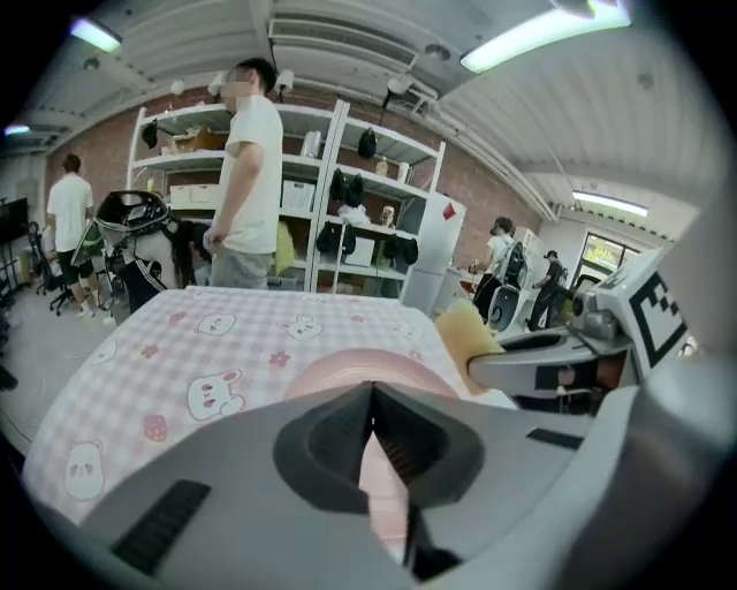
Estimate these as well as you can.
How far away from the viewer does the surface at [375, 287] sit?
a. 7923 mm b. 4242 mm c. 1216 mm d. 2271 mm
d
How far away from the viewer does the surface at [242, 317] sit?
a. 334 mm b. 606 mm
a
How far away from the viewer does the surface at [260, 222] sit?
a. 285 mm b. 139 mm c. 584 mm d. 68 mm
c
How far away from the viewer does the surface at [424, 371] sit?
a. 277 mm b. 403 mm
a
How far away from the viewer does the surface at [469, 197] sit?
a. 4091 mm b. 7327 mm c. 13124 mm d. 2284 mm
d
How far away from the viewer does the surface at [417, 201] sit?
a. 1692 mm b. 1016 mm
a
